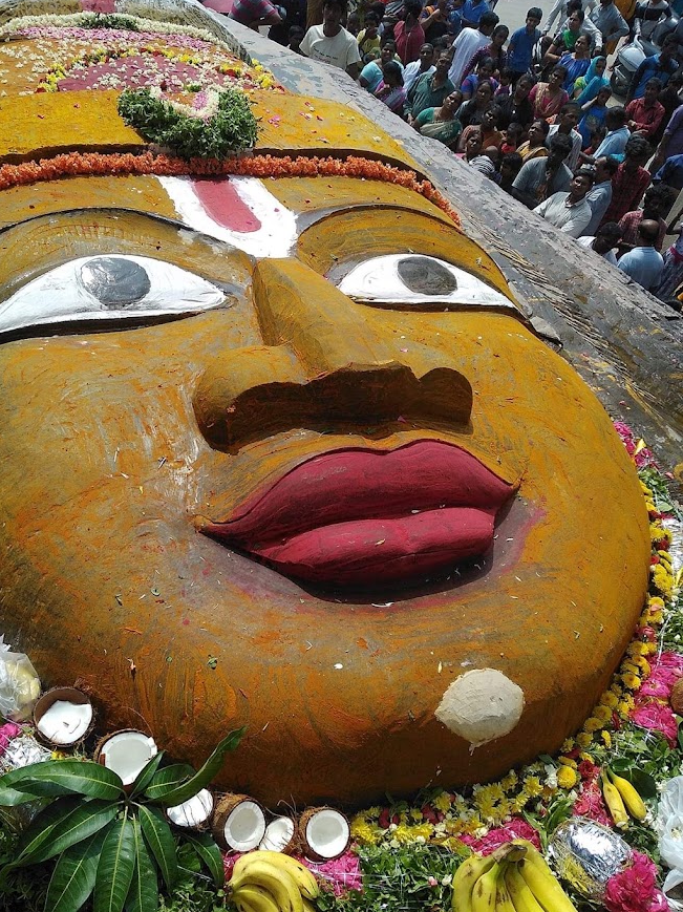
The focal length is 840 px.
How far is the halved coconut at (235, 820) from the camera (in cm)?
268.4
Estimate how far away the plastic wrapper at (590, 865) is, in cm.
282.8
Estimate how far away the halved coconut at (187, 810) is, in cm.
265.0
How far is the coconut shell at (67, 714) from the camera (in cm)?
270.1
